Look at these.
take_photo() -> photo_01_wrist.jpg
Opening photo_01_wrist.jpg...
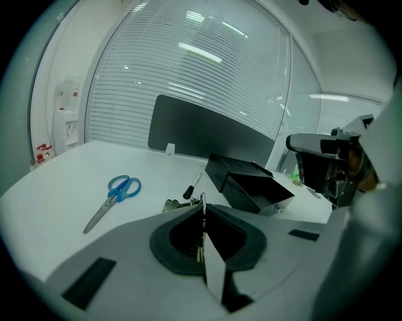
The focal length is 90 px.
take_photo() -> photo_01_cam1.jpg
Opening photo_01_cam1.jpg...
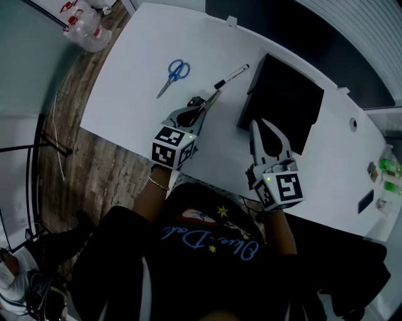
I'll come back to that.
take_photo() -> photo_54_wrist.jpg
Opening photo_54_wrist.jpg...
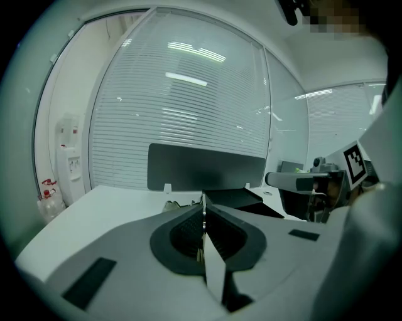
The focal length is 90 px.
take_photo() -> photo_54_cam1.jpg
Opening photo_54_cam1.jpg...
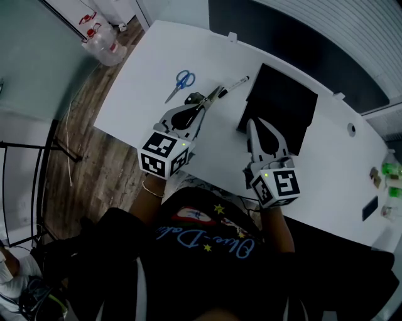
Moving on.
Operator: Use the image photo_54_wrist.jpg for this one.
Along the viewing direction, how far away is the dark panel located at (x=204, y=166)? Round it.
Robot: 51 centimeters.
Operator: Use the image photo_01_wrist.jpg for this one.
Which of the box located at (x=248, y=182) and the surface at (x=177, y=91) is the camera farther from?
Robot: The surface at (x=177, y=91).
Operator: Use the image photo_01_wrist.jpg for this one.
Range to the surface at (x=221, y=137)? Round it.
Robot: 48 centimeters.
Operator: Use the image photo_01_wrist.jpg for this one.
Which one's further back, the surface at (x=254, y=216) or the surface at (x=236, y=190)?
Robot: The surface at (x=236, y=190).
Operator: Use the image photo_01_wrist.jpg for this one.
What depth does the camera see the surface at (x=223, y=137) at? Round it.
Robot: 48 centimeters.
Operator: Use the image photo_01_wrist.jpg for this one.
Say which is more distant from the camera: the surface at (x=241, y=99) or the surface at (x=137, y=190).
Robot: The surface at (x=241, y=99).
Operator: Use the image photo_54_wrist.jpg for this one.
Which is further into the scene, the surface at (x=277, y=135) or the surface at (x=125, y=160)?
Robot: The surface at (x=277, y=135).
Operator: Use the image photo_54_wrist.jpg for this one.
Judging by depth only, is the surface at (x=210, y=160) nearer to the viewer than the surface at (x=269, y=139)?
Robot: Yes.
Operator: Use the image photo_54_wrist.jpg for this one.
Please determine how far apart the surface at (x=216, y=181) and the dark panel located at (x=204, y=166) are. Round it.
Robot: 13 centimeters.
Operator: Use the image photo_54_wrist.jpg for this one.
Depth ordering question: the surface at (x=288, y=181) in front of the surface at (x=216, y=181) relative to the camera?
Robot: Yes.
